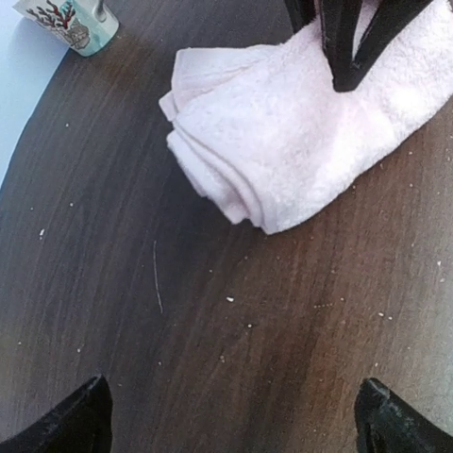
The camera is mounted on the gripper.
fingertip advance needed to reach the pink towel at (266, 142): 6 centimeters
the pink towel in-plane fingertip correction: right 1 centimeter, up 7 centimeters
left/right shift for the mug: left 20 centimeters
Up/down to aim the jaws at the mug (camera frame): up
gripper approach offset of the mug: 34 centimeters
